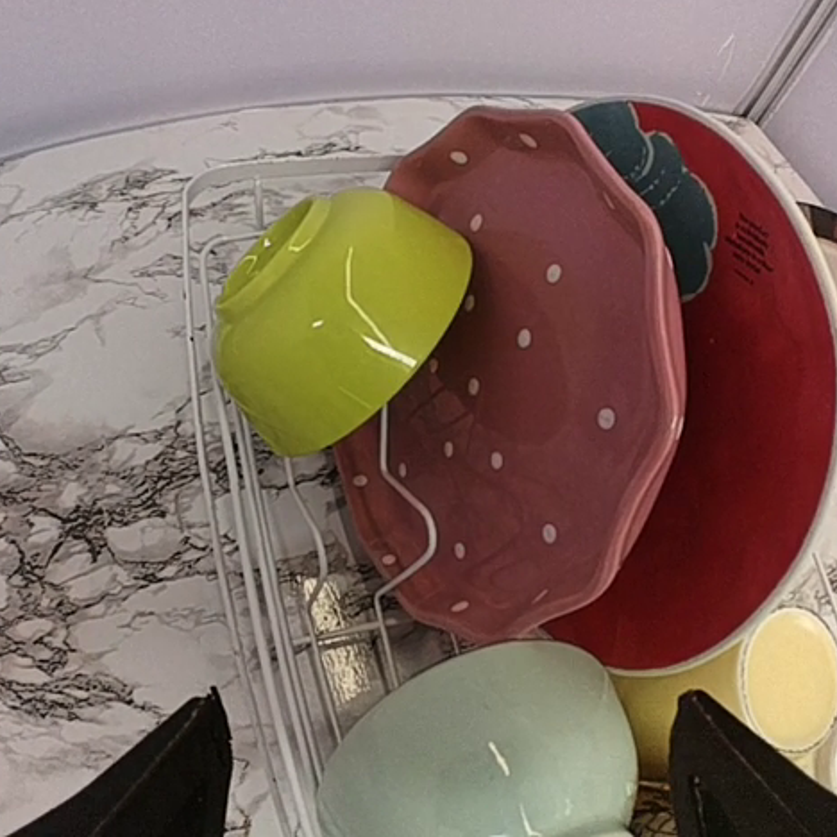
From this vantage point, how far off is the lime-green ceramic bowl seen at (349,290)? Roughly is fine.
0.19 m.

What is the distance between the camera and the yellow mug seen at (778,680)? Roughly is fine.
0.17 m.

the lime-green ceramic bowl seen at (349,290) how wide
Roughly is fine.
0.09 m.

